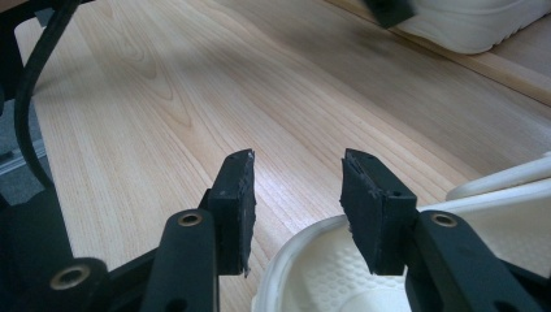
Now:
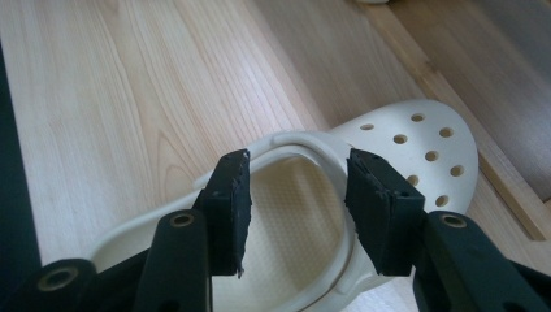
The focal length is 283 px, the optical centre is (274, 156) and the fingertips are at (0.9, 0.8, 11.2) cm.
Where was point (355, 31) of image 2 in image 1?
[470, 87]
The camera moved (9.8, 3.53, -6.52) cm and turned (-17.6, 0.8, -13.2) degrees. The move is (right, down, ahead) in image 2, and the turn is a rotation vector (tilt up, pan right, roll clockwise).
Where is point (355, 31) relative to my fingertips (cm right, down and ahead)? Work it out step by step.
Same point in image 1: (470, 87)
Lens distortion: small
With the camera's turn undone = (470, 87) rotated by (17.6, -0.8, 13.2) degrees = (506, 41)
Disparity in x = 506 - 355 = 151 px
Pixels from centre = 506 - 274 = 232 px
Depth = (focal length * move right - pixels from centre * move ahead) / disparity = (283 * 9.8 - 232 * (-6.52)) / 151 = (2773.4 - (-1512.64)) / 151 = 4286.04 / 151 = 28.4 cm
Right of the camera = (x - centre x) * depth / focal length = (355 - 274) * 28.4 / 283 = 8.1 cm
Down from the camera = (y - centre y) * depth / focal length = (31 - 156) * 28.4 / 283 = -12.5 cm
From the fingertips = (right, down, depth) - fingertips = (8.1, -12.5, 28.4) - (0.9, 0.8, 11.2) = (7.2, -13.3, 17.2) cm
Between the fingers? no
